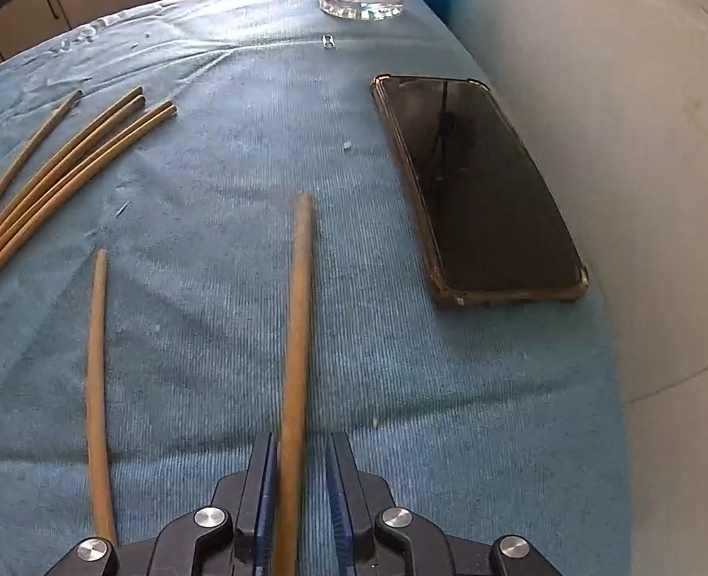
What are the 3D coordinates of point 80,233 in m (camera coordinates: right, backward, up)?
(-0.138, -0.161, 0.034)

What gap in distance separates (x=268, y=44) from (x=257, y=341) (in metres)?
0.25

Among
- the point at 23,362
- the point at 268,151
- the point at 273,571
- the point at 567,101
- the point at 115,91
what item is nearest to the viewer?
the point at 273,571

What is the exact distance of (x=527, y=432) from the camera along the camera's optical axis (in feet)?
0.43

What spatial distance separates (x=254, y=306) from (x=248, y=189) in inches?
2.51

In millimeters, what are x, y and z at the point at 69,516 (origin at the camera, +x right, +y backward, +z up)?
(-107, -97, -84)

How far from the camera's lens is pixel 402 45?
0.27 m

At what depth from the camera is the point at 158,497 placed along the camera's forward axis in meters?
0.11

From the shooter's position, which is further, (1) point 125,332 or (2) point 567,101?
(2) point 567,101

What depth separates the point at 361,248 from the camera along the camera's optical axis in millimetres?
166

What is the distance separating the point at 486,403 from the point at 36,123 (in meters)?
0.36

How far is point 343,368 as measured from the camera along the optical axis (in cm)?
13.9

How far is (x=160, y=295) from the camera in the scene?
0.483ft

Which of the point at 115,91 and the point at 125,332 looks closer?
the point at 125,332

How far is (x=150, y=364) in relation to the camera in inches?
5.23

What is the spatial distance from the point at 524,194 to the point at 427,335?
0.306 ft

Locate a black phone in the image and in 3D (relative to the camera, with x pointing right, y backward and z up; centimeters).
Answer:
(479, 192), at (6.1, -17.7, 4.7)

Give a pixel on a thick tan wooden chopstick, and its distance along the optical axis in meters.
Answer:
(293, 387), 0.131 meters

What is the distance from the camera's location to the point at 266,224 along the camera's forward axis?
0.17m
